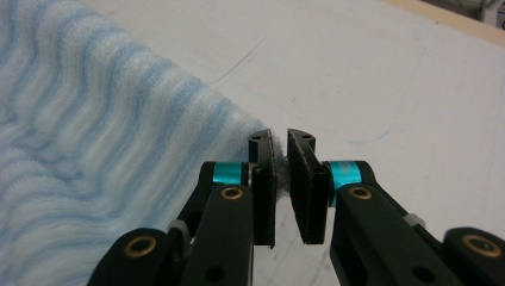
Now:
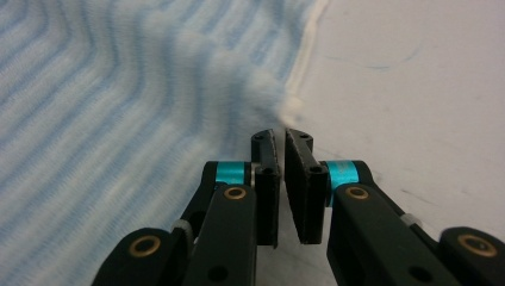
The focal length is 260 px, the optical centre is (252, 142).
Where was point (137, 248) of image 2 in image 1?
on the gripper
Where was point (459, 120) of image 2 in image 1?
[406, 194]
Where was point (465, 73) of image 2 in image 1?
[419, 155]
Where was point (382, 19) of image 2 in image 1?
[366, 100]
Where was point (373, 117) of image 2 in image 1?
hidden
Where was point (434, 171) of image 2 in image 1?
hidden
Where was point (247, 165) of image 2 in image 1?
on the gripper
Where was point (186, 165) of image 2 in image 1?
hidden
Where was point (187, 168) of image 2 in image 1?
hidden
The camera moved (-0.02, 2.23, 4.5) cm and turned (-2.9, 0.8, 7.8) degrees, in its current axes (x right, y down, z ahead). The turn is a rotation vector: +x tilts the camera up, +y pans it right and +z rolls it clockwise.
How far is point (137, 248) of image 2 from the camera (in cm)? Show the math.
Same point in image 1: it moves with the camera, so can't triangulate
Depth ~ 5.4 cm
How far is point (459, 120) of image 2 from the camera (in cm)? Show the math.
Same point in image 1: (406, 194)
Lens distortion: small
Corrected for the turn = (406, 194) rotated by (2.9, -0.8, -7.8) degrees = (405, 159)
Disparity in x = 405 - 459 = -54 px
Pixels from centre = 405 - 252 = 153 px
Depth = (focal length * move right - pixels from centre * move ahead) / disparity = (260 * (-0.02) - 153 * 4.5) / (-54) = (-5.2 - 688.5) / (-54) = -693.7 / (-54) = 12.8 cm
